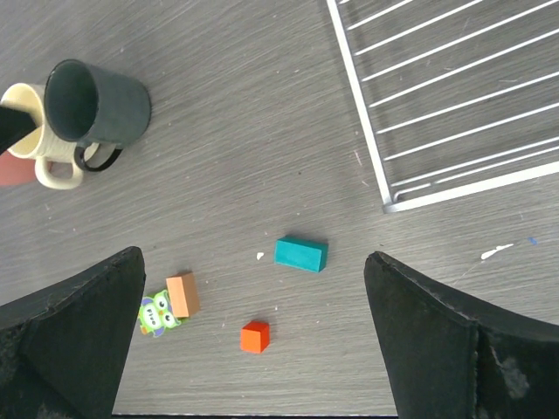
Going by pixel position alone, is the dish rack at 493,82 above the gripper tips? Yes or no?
Yes.
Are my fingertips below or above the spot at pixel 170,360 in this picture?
In the picture, the fingertips are above the spot at pixel 170,360.
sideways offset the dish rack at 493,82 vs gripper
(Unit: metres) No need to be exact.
Looks like 0.20 m right.
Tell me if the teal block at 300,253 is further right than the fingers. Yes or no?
yes
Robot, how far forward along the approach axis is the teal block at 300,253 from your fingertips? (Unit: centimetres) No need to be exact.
Close to 13 cm.
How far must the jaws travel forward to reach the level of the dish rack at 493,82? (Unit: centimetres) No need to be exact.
Roughly 21 cm ahead of the tips.
